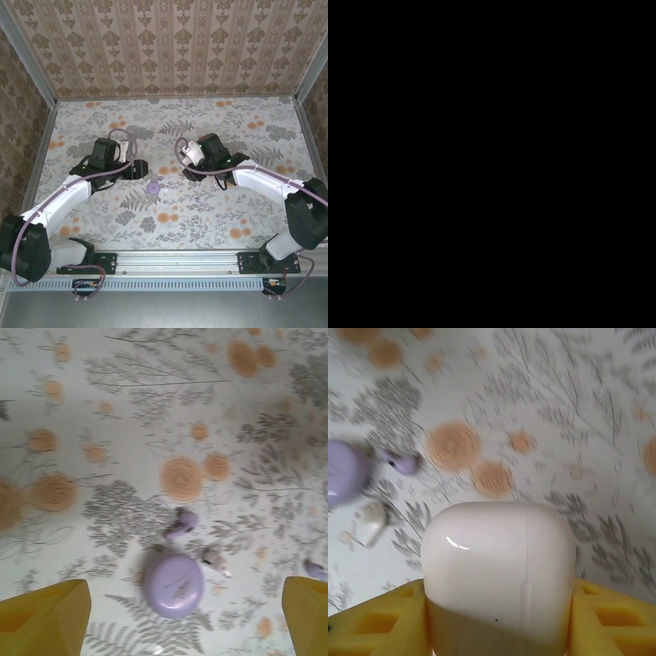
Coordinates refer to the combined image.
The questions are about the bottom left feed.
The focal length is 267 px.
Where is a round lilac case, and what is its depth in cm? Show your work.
Location: (174, 585)
Edge pixels: (166, 617), (181, 554)
Size in the image = √((181 − 166)² + (617 − 554)²) = 65 px
Real size ≈ 4.7 cm
Depth = focal length × real size ÷ size in the image = 267 × 4.7 ÷ 65 = 19.3 cm
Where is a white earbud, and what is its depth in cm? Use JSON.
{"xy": [214, 559], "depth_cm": 22.9}
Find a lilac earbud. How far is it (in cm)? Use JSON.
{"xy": [183, 522], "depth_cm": 22.8}
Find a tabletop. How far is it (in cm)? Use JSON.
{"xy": [98, 390], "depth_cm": 22.2}
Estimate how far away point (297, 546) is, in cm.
29.3
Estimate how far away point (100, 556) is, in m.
0.20
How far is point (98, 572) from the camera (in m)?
0.20
